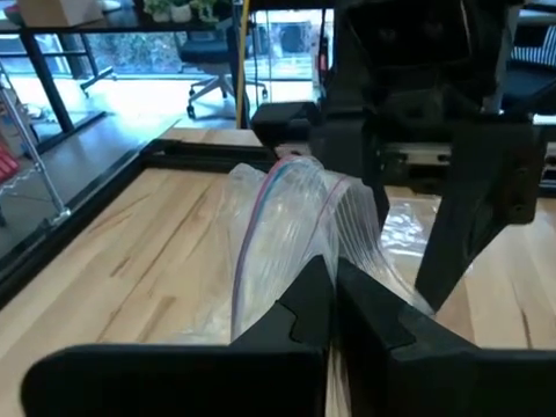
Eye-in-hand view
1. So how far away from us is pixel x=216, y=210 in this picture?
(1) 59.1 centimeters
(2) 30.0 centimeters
(1) 59.1 centimeters
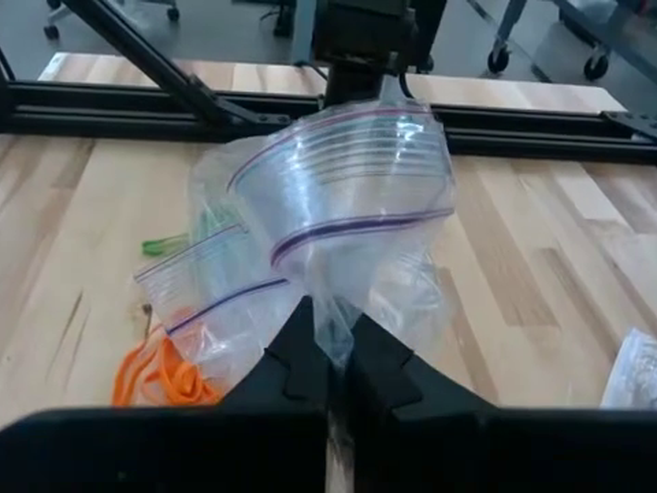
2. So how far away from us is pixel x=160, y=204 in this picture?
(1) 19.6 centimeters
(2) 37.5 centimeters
(2) 37.5 centimeters
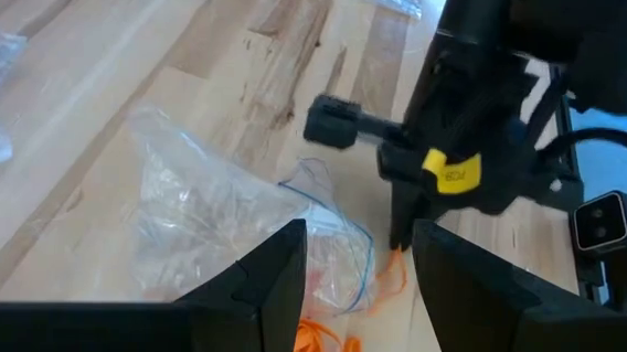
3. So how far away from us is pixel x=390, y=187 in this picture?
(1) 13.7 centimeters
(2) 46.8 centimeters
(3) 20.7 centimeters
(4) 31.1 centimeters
(4) 31.1 centimeters
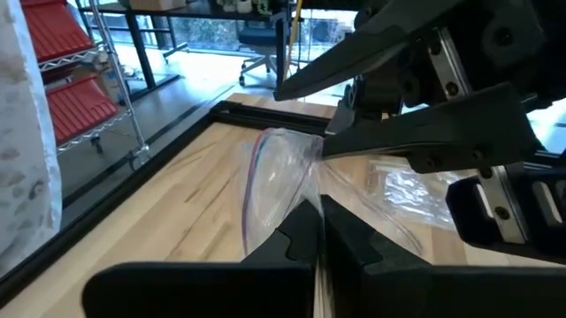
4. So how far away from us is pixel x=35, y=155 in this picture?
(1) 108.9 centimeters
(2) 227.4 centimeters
(1) 108.9 centimeters
